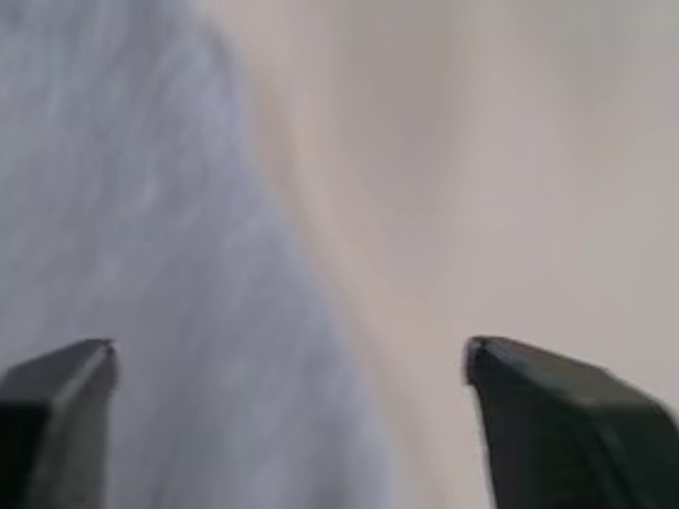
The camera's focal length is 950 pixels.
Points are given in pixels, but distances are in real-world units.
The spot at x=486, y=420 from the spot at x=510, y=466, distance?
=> Around 0.9 cm
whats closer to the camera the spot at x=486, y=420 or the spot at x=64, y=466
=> The spot at x=64, y=466
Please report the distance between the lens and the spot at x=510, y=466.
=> Around 9.1 cm
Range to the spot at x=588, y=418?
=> Around 7.6 cm
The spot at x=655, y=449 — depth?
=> Around 7.3 cm
